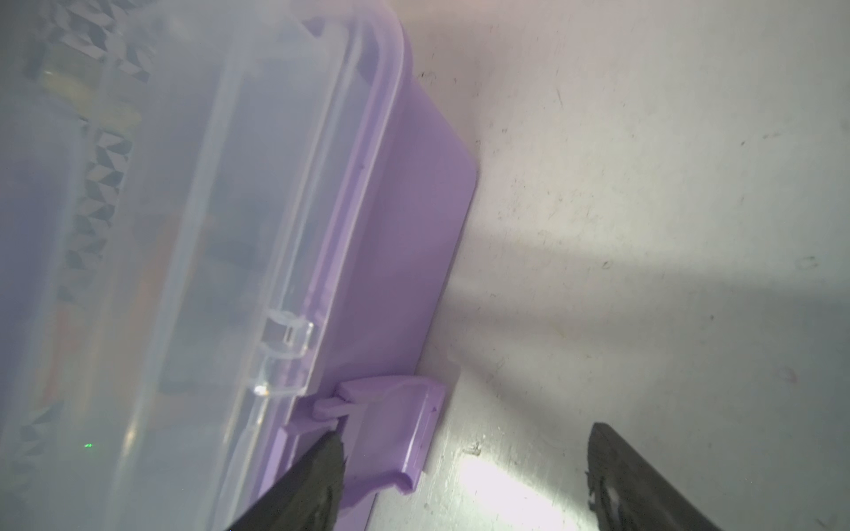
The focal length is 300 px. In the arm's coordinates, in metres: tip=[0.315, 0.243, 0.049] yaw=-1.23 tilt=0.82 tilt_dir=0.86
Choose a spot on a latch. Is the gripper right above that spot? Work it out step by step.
Latch: pixel (391, 427)
Spot straight below the gripper: (487, 418)
Gap right in the picture: about -0.031 m
Gap up in the picture: about -0.002 m
Picture right, in the arm's axes = (cos(yaw), sin(yaw)) = (cos(-1.23), sin(-1.23)) = (0.334, -0.942)
Picture up, in the arm's axes = (-sin(yaw), cos(yaw)) = (0.942, 0.334)
Move = gap right * picture right + gap up * picture up = -0.031 * (0.334, -0.942) + (-0.002) * (0.942, 0.334) = (-0.012, 0.029) m
Goal = tip + move = (0.315, 0.243) + (-0.012, 0.029) = (0.303, 0.272) m
Length of the move = sqrt((-0.012)^2 + 0.029^2) = 0.031 m
Lined up (within 0.02 m)? 0.031 >= 0.02, so no
